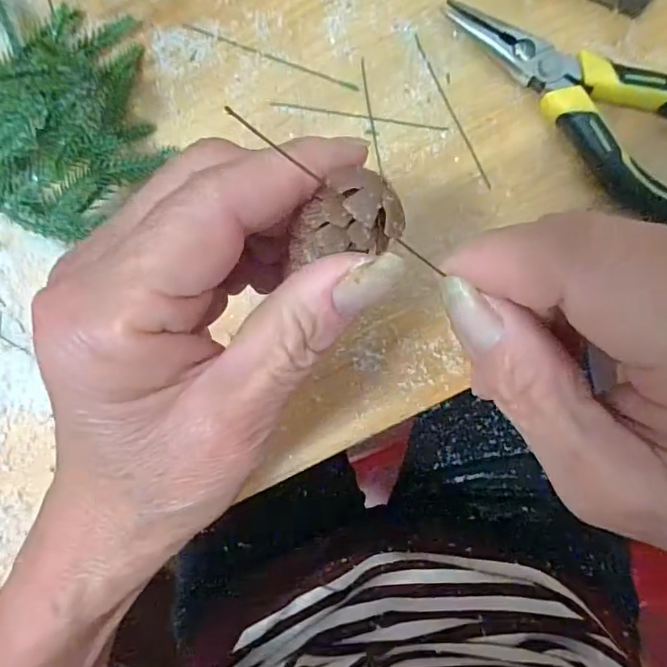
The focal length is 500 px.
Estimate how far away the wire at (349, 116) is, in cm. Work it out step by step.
Edge pixels: (269, 103), (448, 129)
Real size ≈ 9.2 cm
Apparent size = sqrt((448 - 269)^2 + (129 - 103)^2) = 181 px
Distance = focal length * real size / apparent size = 500 * 9.2 / 181 = 25.4 cm
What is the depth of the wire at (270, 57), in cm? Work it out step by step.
Edge pixels: (182, 24), (359, 89)
Real size ≈ 9.8 cm
Apparent size = sqrt((359 - 182)^2 + (89 - 24)^2) = 189 px
Distance = focal length * real size / apparent size = 500 * 9.8 / 189 = 25.9 cm
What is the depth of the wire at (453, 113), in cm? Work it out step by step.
Edge pixels: (413, 33), (490, 189)
Real size ≈ 8.7 cm
Apparent size = sqrt((490 - 413)^2 + (189 - 33)^2) = 174 px
Distance = focal length * real size / apparent size = 500 * 8.7 / 174 = 25.0 cm
